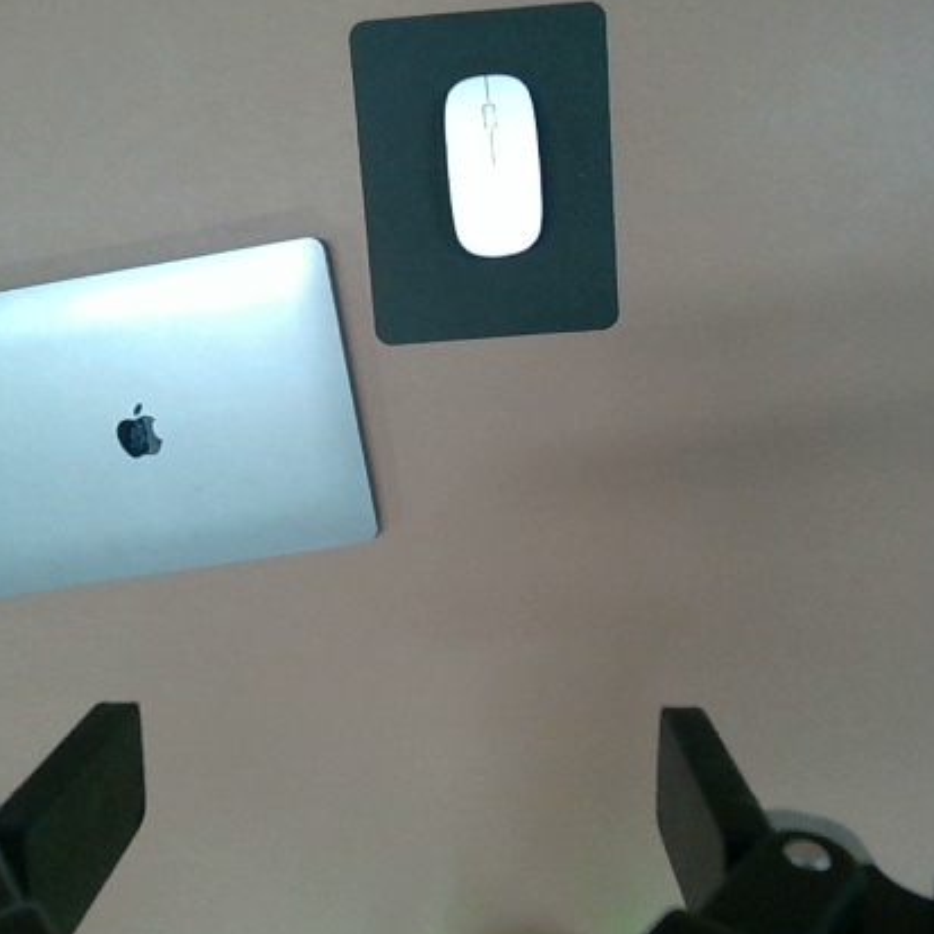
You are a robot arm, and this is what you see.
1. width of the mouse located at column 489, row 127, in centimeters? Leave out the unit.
5.7
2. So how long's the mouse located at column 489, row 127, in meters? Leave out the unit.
0.114
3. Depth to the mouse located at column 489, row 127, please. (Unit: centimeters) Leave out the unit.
55.0
